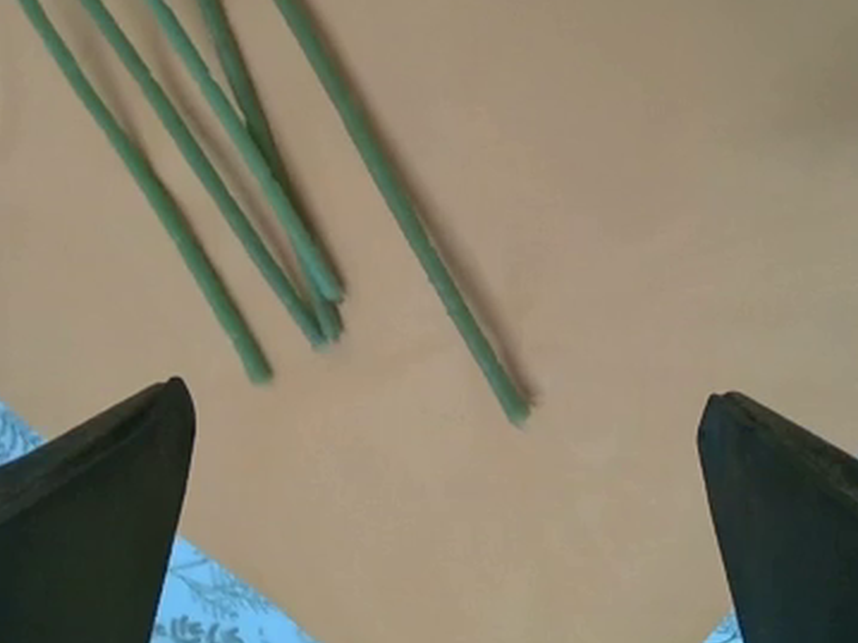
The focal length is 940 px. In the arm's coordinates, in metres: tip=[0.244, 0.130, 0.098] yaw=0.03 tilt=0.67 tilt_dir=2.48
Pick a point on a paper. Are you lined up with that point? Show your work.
Paper: pixel (739, 29)
Going straight down, the gripper lands at: (641, 229)
Offset right in the image ≈ 0.016 m
Offset up in the image ≈ 0.047 m
Image right, in the arm's axes = (cos(yaw), sin(yaw)) = (cos(0.03), sin(0.03)) = (1.000, 0.030)
Image up, in the arm's axes = (-sin(yaw), cos(yaw)) = (-0.030, 1.000)
Move = offset right * image right + offset up * image up = 0.016 * (1.000, 0.030) + 0.047 * (-0.030, 1.000) = (0.015, 0.047) m
New position = tip + move = (0.244, 0.130) + (0.015, 0.047) = (0.259, 0.177) m
Length of the move = sqrt(0.015^2 + 0.047^2) = 0.049 m
Lined up (within 0.02 m)? 0.049 >= 0.02, so no
